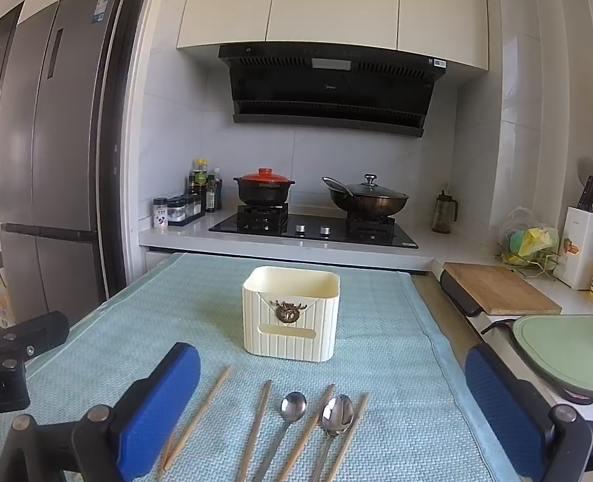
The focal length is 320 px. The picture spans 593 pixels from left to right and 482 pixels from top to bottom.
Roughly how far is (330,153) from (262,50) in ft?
1.996

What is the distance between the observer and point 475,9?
0.911 m

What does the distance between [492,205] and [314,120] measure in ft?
2.789

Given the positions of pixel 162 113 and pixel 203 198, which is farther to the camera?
pixel 203 198

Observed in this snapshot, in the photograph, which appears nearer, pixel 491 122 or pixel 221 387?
pixel 221 387

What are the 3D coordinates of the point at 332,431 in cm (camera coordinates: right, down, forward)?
(4.2, 24.7, 36.5)

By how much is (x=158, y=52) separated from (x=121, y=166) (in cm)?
45.6

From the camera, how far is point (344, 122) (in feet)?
4.520

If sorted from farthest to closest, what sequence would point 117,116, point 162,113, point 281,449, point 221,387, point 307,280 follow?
point 162,113, point 117,116, point 307,280, point 221,387, point 281,449

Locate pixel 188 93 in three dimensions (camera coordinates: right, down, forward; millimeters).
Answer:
(-508, -669, 1308)

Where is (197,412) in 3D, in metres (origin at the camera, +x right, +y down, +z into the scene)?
(-0.143, 0.234, 0.388)

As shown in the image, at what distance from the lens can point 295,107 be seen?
1.367 metres

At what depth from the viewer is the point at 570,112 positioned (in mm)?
715

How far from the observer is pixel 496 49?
2.919ft

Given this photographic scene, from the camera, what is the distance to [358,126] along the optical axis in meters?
1.388

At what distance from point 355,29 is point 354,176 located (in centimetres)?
70.9

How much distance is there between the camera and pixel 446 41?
0.974 meters

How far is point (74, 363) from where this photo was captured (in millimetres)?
442

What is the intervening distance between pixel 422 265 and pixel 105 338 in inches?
36.01

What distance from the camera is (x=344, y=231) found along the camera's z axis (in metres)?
1.244

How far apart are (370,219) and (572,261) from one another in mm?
767

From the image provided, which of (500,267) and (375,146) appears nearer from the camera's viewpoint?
(500,267)

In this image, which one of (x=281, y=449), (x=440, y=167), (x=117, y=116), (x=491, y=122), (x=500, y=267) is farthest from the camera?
(x=440, y=167)
